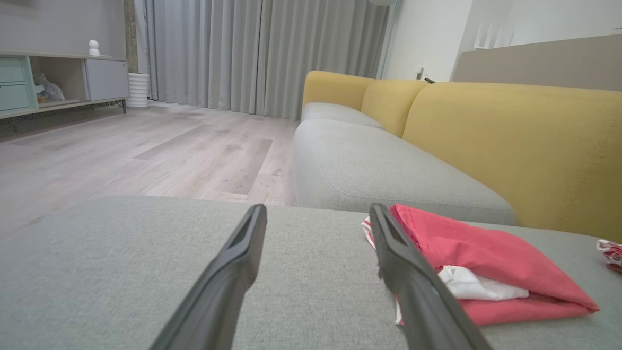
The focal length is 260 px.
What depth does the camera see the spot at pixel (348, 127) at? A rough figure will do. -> 1.3 meters.
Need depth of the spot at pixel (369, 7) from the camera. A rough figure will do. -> 3.3 meters.
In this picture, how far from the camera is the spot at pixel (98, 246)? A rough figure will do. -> 0.3 meters.
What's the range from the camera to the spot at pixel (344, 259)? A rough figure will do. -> 0.3 meters.
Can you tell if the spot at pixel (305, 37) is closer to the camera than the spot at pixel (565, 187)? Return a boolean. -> False
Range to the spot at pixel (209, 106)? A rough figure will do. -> 3.6 meters.
